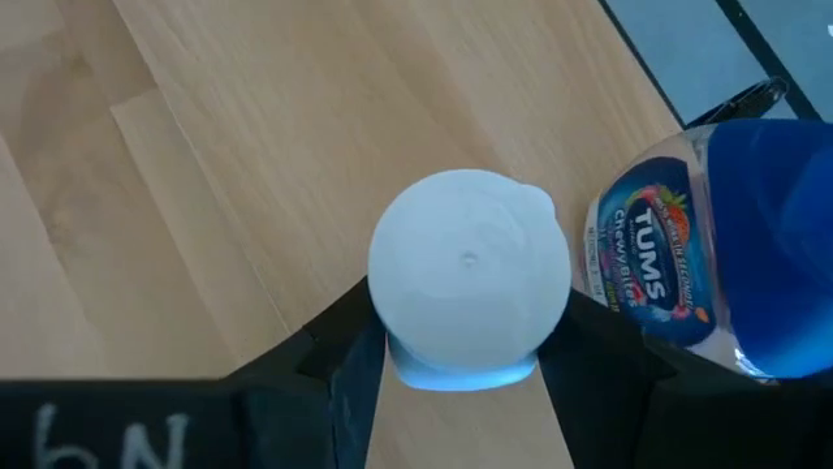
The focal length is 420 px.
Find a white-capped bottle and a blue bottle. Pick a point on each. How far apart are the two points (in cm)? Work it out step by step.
White-capped bottle: pixel (470, 282), depth ≈ 7.9 cm
Blue bottle: pixel (710, 248), depth ≈ 10.9 cm
Difference across the image ≈ 6.7 cm
Depth difference = 10.9 - 7.9 = 3.0 cm
Distance = sqrt(difference across the image^2 + depth difference^2) = sqrt(6.7^2 + 3.0^2) = 7.3 cm
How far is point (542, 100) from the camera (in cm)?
18.5
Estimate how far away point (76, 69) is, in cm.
20.1
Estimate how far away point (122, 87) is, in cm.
20.1
